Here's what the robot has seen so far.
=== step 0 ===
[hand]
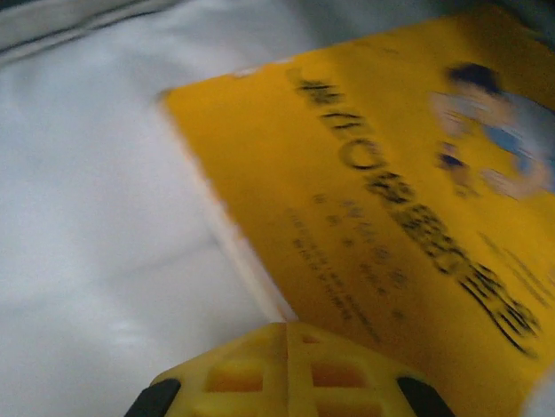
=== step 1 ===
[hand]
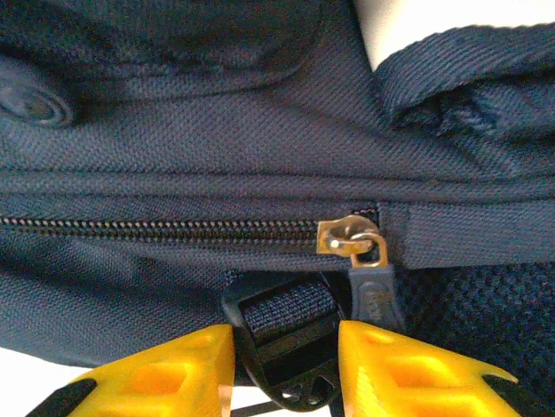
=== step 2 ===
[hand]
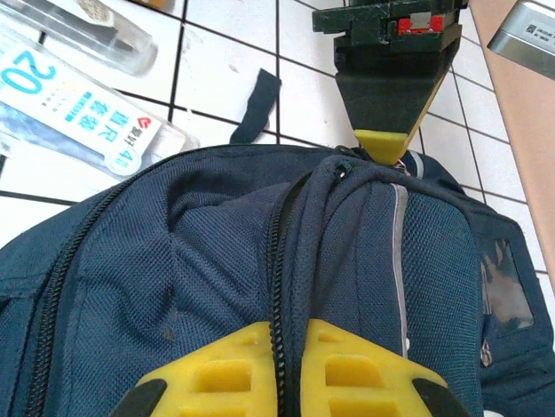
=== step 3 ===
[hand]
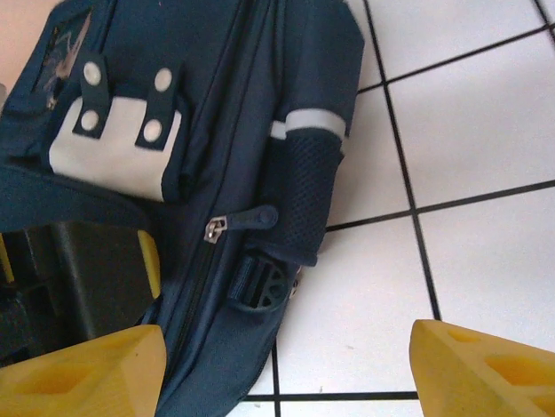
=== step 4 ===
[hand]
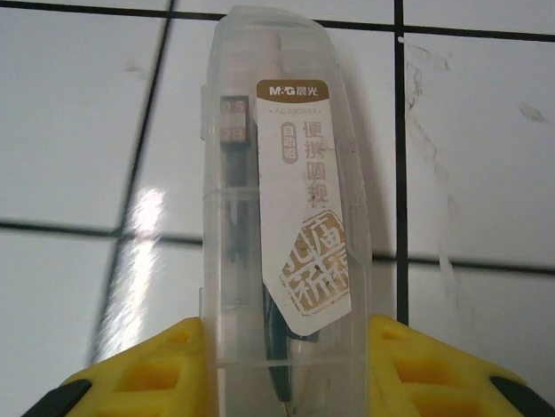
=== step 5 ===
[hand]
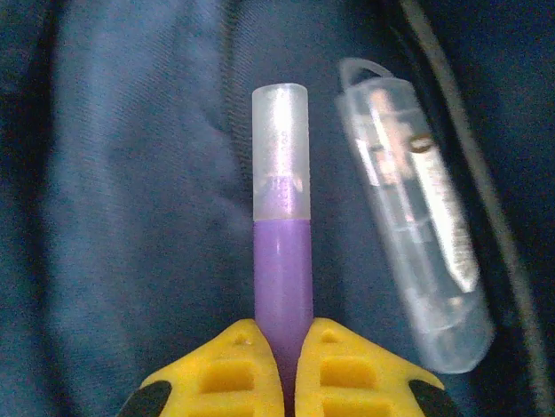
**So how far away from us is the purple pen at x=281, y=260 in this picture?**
Approximately 8.6 centimetres.

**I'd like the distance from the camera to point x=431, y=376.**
Approximately 6.3 centimetres.

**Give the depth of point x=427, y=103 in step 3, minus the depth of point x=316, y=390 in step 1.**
13.9 centimetres.

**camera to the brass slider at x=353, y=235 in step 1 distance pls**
Approximately 9.1 centimetres.

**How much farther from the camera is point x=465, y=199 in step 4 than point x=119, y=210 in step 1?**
3.5 centimetres.

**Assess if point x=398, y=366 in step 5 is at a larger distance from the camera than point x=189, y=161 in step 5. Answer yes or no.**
No.

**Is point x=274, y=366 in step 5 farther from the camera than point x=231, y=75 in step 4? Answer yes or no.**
No.

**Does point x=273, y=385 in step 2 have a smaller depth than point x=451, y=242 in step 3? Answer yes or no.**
Yes.

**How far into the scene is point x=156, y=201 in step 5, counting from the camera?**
Approximately 10.7 centimetres.

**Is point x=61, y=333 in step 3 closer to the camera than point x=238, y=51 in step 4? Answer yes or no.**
No.

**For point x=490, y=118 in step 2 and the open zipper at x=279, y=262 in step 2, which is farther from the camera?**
Point x=490, y=118 in step 2.

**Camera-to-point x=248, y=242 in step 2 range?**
Approximately 10.0 centimetres.

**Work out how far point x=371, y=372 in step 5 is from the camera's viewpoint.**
Approximately 6.6 centimetres.

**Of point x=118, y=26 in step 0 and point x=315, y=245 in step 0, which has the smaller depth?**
Point x=315, y=245 in step 0.

